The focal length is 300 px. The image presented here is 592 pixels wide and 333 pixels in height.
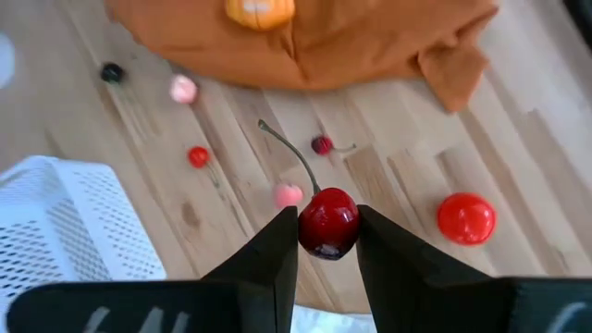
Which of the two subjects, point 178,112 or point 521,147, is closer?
point 521,147

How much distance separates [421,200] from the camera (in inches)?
13.30

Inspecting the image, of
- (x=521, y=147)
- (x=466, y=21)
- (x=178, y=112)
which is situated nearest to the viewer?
(x=466, y=21)

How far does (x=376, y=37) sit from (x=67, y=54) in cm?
39.7

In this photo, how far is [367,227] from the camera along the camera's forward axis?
8.8 cm

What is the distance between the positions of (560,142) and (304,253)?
0.304 m

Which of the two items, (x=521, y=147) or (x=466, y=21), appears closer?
(x=466, y=21)

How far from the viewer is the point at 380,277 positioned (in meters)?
0.079

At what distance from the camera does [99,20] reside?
0.385 metres

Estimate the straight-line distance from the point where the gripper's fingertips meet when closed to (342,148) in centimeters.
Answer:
24.6

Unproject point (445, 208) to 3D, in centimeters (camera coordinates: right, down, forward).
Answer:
(14.8, 4.2, 30.5)

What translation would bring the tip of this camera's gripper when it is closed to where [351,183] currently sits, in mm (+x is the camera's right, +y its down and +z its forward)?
(48, 0, 238)

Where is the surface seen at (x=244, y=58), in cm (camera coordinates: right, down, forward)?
(-6.1, -12.0, 32.9)

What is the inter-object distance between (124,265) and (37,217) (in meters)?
0.185

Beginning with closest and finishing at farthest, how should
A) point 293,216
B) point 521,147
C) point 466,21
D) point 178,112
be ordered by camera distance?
point 293,216 < point 466,21 < point 521,147 < point 178,112

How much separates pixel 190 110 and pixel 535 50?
39.4 cm

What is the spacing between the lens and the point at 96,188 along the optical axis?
334 millimetres

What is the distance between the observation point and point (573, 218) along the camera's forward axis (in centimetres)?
31.5

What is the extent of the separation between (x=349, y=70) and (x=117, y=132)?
30.2cm

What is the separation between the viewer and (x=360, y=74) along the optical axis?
1.023 feet

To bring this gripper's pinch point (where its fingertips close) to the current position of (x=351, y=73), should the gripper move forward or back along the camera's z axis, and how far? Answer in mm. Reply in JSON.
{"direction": "forward", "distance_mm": 203}

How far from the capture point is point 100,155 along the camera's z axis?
38.8 centimetres

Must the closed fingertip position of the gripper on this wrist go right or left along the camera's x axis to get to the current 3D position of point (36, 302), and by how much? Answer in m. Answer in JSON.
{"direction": "left", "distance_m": 0.042}

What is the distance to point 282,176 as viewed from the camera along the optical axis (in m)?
0.361

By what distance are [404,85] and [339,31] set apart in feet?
0.305

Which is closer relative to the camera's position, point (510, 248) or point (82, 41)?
point (510, 248)

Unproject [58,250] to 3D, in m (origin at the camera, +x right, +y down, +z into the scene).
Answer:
(-0.320, 0.109, 0.392)
